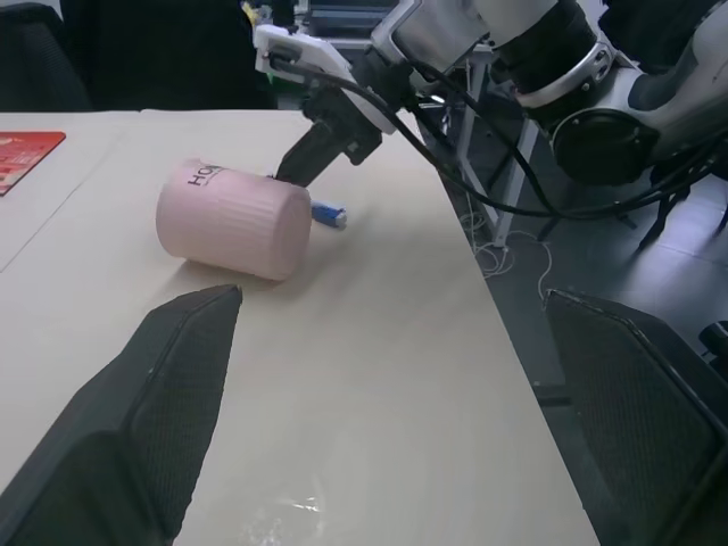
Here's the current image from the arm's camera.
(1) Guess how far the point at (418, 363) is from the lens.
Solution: 30.3 cm.
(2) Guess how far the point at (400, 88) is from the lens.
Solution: 31.9 cm.
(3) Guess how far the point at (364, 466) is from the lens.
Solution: 24.6 cm.
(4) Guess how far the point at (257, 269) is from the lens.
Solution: 33.8 cm.
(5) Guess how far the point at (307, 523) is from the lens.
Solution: 22.3 cm.
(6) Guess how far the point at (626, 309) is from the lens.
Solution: 7.7 cm.
